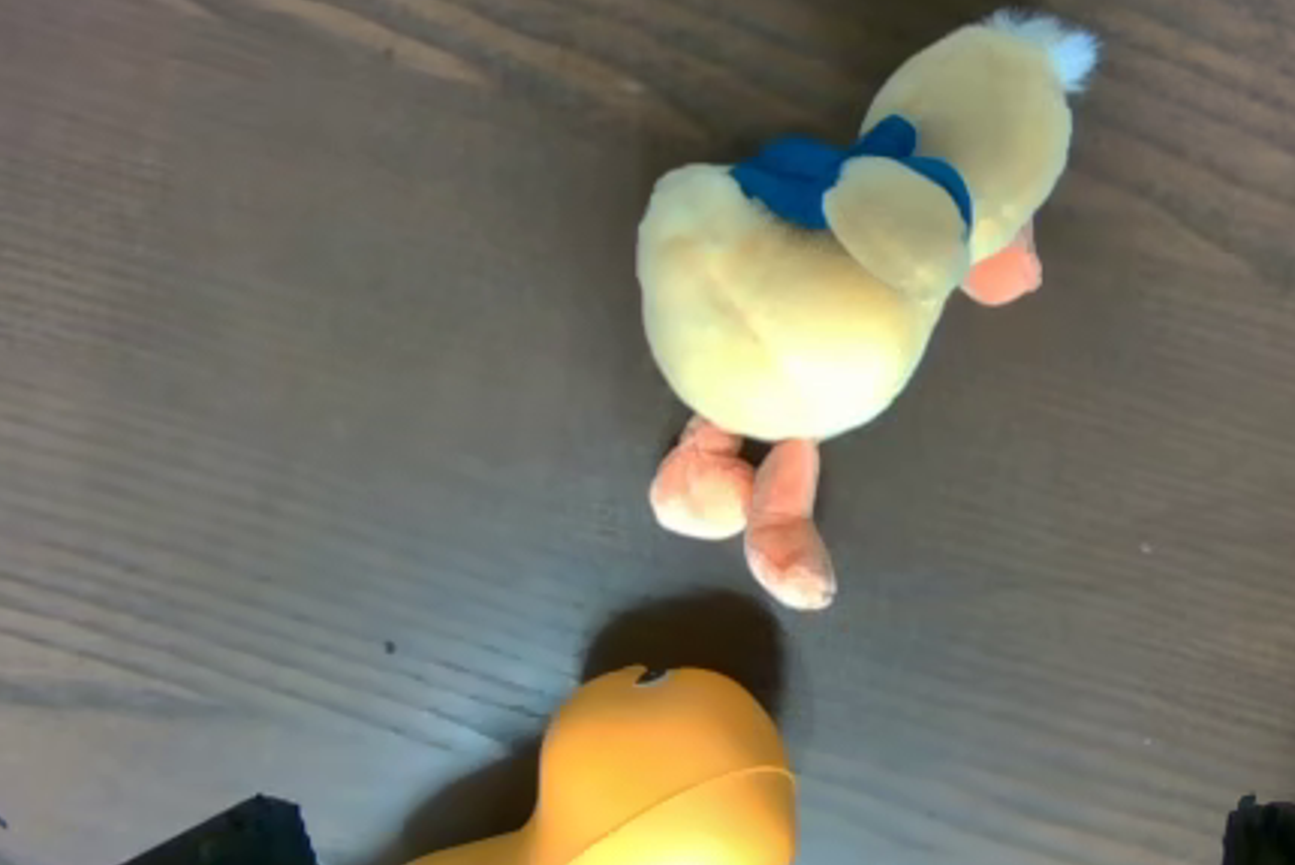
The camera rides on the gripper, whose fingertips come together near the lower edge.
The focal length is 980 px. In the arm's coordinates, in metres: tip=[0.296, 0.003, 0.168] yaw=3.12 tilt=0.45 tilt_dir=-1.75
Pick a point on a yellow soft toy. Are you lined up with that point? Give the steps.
Yellow soft toy: at (817, 245)
Where the gripper would land: (706, 620)
Error right in the image ≈ 0.020 m
Error up in the image ≈ 0.087 m
Image right, in the arm's axes = (cos(yaw), sin(yaw)) = (cos(3.12), sin(3.12)) = (-1.000, 0.022)
Image up, in the arm's axes = (-sin(yaw), cos(yaw)) = (-0.022, -1.000)
Move = error right · image right + error up · image up = 0.020 · (-1.000, 0.022) + 0.087 · (-0.022, -1.000) = (-0.022, -0.087) m
New position = tip + move = (0.296, 0.003) + (-0.022, -0.087) = (0.274, -0.084) m
Length of the move = √((-0.022)² + (-0.087)²) = 0.090 m
Lined up (within 0.02 m)? 0.090 ≥ 0.02, so no
